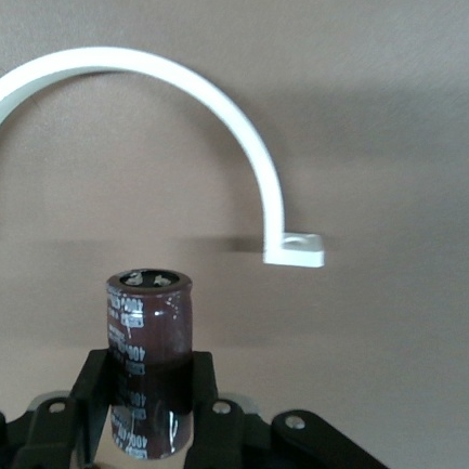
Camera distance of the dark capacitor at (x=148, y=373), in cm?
approximately 13.7 cm

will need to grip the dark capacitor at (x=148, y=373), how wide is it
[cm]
approximately 2.5 cm

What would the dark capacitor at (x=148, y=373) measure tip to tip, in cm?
approximately 6.5 cm

